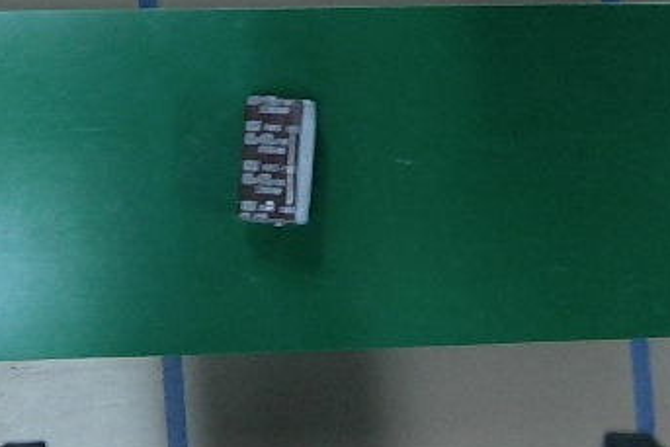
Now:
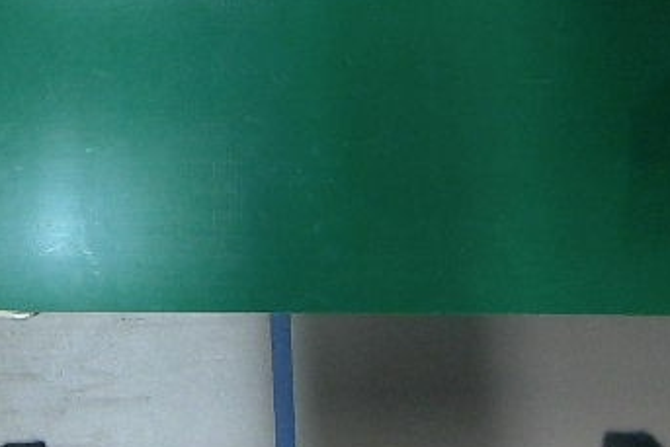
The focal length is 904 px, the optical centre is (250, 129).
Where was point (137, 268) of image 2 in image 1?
[21, 318]
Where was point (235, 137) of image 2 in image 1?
[117, 184]
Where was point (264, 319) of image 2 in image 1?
[155, 362]
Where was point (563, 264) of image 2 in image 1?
[436, 297]
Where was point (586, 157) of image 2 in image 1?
[454, 194]
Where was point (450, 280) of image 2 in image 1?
[329, 316]
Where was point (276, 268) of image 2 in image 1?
[160, 312]
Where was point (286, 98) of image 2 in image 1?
[167, 145]
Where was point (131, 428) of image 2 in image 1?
out of view
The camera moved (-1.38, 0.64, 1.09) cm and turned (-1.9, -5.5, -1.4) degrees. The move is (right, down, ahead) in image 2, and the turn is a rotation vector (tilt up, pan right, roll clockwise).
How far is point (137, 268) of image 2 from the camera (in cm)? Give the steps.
Same point in image 1: (21, 318)
Lens distortion: small
Without the rotation = (21, 318) rotated by (1.9, 5.5, 1.4) degrees = (109, 279)
Disparity in x = 109 − 137 = -28 px
Pixels from centre = 109 − 250 = -141 px
Depth = (focal length × move right − pixels from centre × move ahead) ÷ disparity = (904 × (-1.38) − (-141) × 1.09) ÷ (-28) = (-1247.52 − (-153.69)) ÷ (-28) = -1093.83 ÷ (-28) = 39.1 cm
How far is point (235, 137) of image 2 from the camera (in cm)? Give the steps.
Same point in image 1: (117, 184)
Lens distortion: small
Without the rotation = (117, 184) rotated by (1.9, 5.5, 1.4) degrees = (204, 151)
Disparity in x = 204 − 235 = -31 px
Pixels from centre = 204 − 250 = -46 px
Depth = (focal length × move right − pixels from centre × move ahead) ÷ disparity = (904 × (-1.38) − (-46) × 1.09) ÷ (-31) = (-1247.52 − (-50.14)) ÷ (-31) = -1197.38 ÷ (-31) = 38.6 cm
